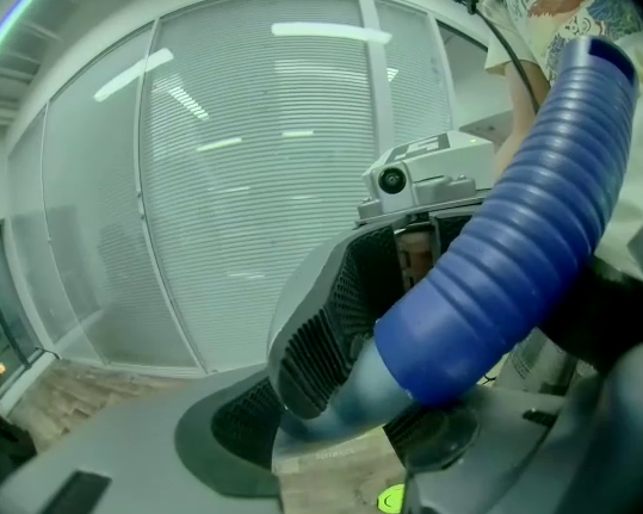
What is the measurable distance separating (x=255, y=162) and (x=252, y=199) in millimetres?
169

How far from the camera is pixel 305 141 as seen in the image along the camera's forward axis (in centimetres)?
76.0

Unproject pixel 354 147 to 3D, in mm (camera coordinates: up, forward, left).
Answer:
(523, 788, -154)

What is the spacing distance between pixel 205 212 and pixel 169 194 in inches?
8.71

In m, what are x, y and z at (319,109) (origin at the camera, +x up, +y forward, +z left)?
(0.690, 0.724, 0.015)

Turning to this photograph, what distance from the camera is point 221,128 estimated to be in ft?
2.266

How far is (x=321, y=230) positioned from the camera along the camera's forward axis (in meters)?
0.872

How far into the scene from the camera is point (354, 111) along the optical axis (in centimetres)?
74.1

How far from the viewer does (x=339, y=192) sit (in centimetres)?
83.6

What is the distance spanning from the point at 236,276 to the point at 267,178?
1.650 ft

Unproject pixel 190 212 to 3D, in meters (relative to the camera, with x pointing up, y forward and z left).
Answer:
(0.226, 0.769, 0.636)

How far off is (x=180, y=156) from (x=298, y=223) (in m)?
0.671

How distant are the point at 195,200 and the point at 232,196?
7.53 inches

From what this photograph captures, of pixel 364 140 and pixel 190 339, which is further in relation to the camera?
pixel 190 339

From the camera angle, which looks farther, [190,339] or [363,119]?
[190,339]

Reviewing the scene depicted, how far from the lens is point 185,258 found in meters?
0.820

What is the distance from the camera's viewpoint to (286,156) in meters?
0.769

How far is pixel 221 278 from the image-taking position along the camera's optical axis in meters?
0.872

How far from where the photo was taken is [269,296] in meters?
0.926

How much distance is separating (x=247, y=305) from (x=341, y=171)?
2.765 feet

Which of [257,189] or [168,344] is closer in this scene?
[257,189]
